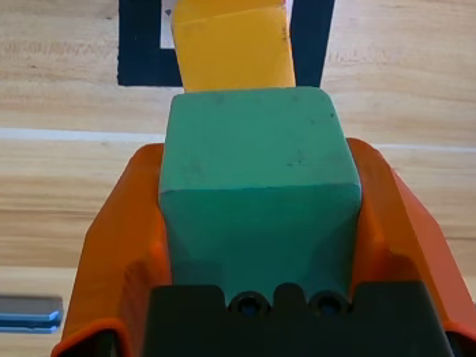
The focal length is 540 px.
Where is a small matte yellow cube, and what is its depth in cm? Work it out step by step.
Pixel: (231, 38)
Edge pixels: (175, 49), (288, 32)
Size in pixels = sqrt((288 - 175)^2 + (49 - 32)^2) = 114 px
Actual size: about 3.8 cm
Depth = focal length * actual size / size in pixels = 540 * 3.8 / 114 = 18.0 cm
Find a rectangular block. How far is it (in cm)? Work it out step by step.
Pixel: (258, 173)
Edge pixels: (159, 198), (358, 188)
Size in pixels = sqrt((358 - 159)^2 + (198 - 188)^2) = 199 px
Actual size: about 4.0 cm
Depth = focal length * actual size / size in pixels = 540 * 4.0 / 199 = 10.9 cm
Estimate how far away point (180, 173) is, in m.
0.112
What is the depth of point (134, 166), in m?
0.125
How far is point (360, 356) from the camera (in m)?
0.070
